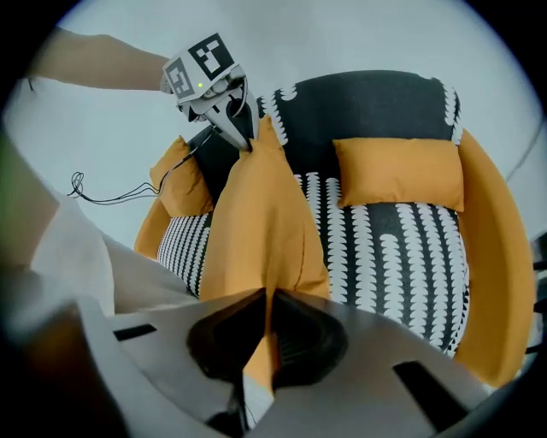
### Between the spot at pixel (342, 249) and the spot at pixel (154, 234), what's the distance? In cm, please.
about 108.3 cm

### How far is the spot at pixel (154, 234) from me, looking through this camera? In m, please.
about 0.712 m

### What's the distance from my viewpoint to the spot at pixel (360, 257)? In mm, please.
about 257 mm

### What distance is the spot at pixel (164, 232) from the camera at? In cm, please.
about 75.6 cm

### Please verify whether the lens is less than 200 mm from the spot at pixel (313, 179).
no

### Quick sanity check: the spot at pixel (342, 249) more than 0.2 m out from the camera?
yes

